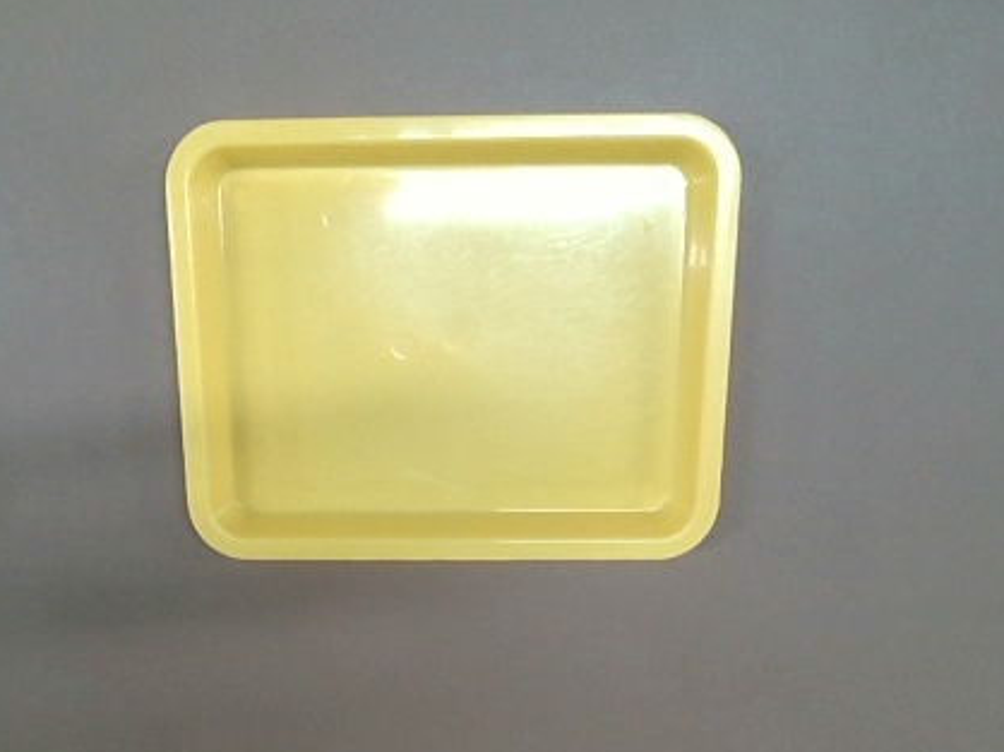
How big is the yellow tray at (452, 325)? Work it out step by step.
Physical size ≈ 33.0 cm
Edge pixels: (178, 337), (728, 337)
Size in the image = 728 − 178 = 550 px
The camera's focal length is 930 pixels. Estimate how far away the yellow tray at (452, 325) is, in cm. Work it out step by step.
Distance from the camera = focal length × physical size ÷ size in the image = 930 × 33.0 ÷ 550 = 55.8 cm
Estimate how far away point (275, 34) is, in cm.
54.1
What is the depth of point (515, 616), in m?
0.63
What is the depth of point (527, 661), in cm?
63.5
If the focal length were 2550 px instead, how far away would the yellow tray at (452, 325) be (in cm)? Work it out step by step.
Distance from the camera = focal length × physical size ÷ size in the image = 2550 × 33.0 ÷ 550 = 153.0 cm
